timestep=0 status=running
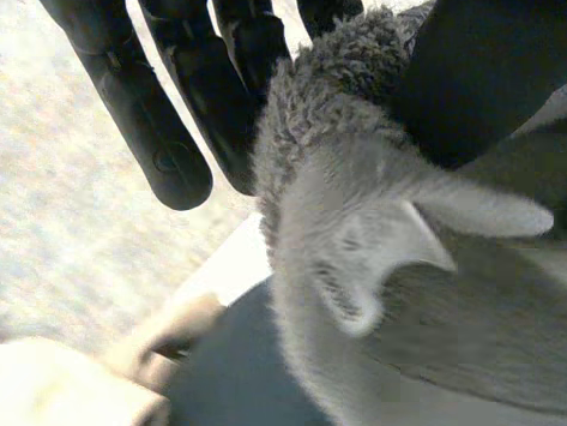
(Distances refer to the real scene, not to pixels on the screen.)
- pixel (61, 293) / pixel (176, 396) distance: 40.2cm
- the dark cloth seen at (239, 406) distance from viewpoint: 23.7cm
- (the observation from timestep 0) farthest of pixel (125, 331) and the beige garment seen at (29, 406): pixel (125, 331)
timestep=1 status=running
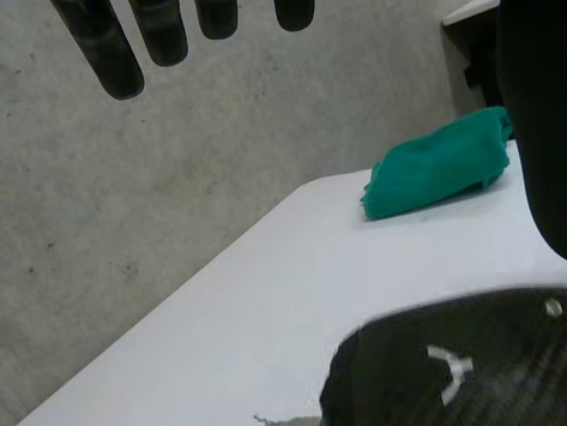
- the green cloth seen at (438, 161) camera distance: 60.5cm
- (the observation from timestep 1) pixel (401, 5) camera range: 143.1cm
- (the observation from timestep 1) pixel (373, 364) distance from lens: 18.7cm
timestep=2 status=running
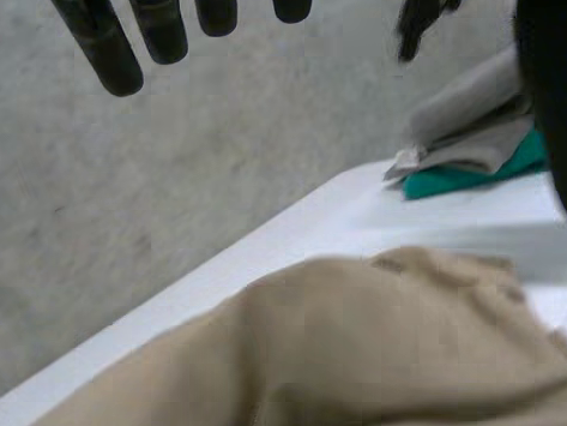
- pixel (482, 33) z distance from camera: 132.8cm
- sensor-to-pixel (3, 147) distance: 58.2cm
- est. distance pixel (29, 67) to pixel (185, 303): 36.0cm
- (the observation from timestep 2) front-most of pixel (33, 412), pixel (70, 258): pixel (33, 412)
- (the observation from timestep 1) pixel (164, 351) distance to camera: 59.7cm
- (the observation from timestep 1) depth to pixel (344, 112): 116.7cm
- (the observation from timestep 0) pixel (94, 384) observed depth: 25.6cm
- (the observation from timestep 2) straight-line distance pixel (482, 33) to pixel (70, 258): 125.7cm
